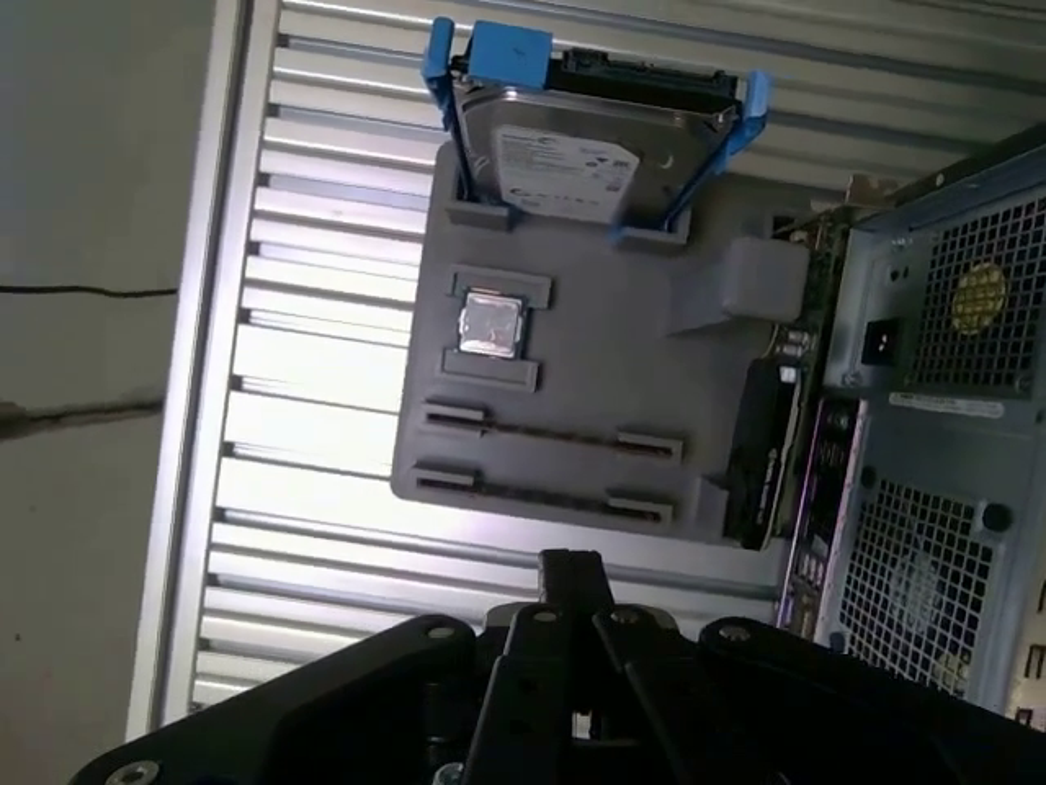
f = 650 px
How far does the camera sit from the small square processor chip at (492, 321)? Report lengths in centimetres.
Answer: Estimated at 35.4 centimetres.
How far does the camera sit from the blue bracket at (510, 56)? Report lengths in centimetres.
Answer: Estimated at 21.2 centimetres.
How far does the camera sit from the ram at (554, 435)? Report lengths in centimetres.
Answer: Estimated at 36.4 centimetres.
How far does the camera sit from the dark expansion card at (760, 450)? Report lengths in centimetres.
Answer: Estimated at 30.6 centimetres.
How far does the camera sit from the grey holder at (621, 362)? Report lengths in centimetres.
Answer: Estimated at 36.6 centimetres.
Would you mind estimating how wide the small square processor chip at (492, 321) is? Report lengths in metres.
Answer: Somewhere near 0.034 metres.
